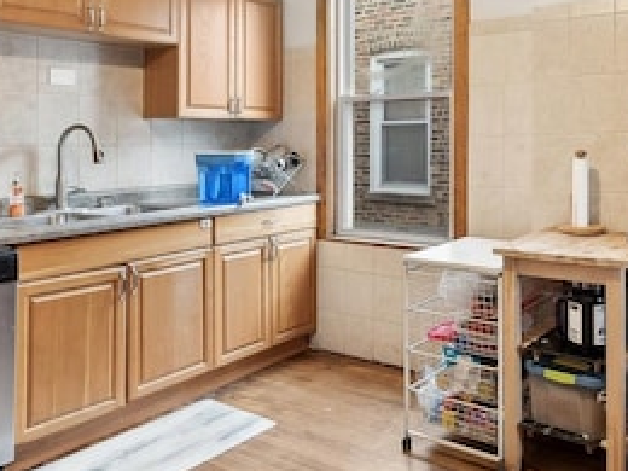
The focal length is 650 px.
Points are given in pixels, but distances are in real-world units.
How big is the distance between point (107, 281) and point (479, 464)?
1.75 metres

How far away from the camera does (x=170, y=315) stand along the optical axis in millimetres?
3275

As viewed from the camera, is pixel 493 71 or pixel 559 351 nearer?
pixel 559 351

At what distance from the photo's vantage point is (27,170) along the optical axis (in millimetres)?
3431

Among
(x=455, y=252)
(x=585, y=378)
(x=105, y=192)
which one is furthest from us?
(x=105, y=192)

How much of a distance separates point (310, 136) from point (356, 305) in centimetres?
108

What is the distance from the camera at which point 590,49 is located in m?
2.66

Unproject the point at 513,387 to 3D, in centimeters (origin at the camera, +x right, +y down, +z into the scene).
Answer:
(78, 58, 244)

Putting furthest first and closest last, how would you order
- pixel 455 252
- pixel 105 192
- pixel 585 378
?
pixel 105 192
pixel 455 252
pixel 585 378

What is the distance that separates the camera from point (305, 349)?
163 inches

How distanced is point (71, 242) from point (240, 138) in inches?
67.0

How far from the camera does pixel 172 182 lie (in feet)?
13.3

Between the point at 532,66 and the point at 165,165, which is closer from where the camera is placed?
the point at 532,66

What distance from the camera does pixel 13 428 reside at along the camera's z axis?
2766 millimetres

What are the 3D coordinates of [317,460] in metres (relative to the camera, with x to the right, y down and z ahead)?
(0.04, 0.90, 2.75)

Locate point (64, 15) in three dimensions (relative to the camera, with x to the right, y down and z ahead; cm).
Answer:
(-111, -103, 316)

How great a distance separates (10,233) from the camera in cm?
270

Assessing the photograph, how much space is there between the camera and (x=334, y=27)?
3908mm

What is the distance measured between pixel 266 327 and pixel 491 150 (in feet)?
5.19

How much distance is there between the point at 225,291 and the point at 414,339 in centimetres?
102

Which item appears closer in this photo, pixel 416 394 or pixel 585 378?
pixel 585 378

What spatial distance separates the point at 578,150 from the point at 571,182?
16 cm

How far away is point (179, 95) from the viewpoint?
3.64 meters
